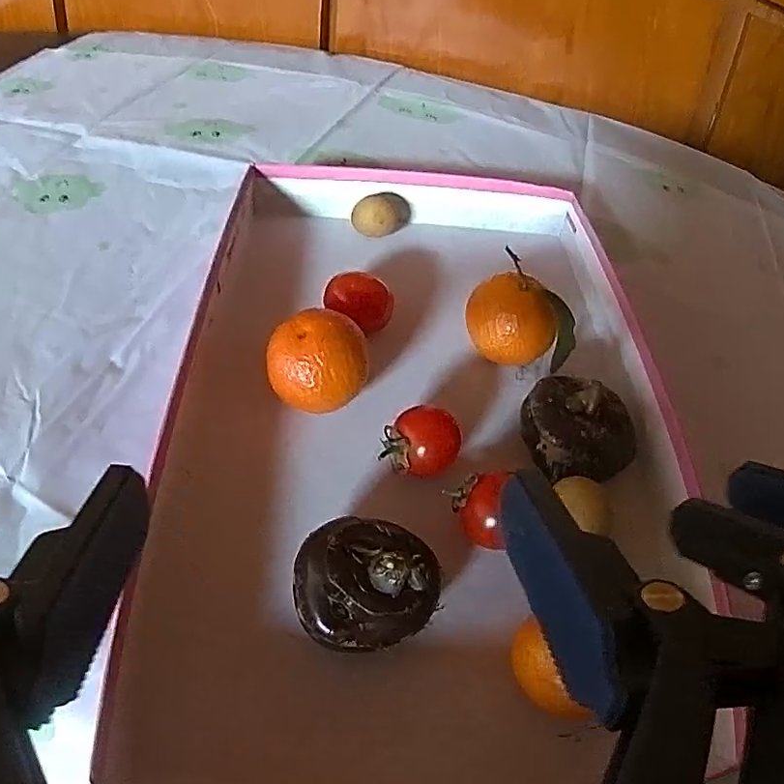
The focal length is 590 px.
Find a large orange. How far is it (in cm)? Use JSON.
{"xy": [511, 322], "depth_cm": 23.8}
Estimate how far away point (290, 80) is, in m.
0.487
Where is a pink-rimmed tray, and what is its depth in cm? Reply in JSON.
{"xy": [227, 714], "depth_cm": 14.7}
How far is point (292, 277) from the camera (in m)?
0.294
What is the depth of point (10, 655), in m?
0.064
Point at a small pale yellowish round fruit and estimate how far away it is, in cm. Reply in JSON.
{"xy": [587, 501], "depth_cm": 18.1}
